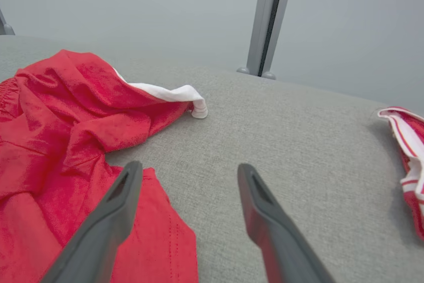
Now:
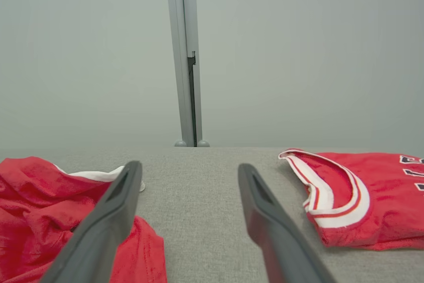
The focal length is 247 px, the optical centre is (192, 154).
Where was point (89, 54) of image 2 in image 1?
out of view
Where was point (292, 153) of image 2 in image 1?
[397, 113]
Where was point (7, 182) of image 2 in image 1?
[61, 79]
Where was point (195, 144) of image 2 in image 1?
[259, 74]
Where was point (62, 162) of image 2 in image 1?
[122, 66]
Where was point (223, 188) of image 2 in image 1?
[299, 136]
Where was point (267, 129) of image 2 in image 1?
[352, 75]
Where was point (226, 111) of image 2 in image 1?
[309, 42]
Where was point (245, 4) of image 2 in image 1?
out of view
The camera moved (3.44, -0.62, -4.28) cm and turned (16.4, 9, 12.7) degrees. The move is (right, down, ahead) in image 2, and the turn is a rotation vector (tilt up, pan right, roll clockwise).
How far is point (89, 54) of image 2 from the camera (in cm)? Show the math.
Match in image 1: out of view, so can't triangulate
Depth by eye: about 69.4 cm
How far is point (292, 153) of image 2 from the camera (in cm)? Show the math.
Match in image 1: (397, 113)
Lens distortion: too large to triangulate
Depth by eye: about 35.5 cm
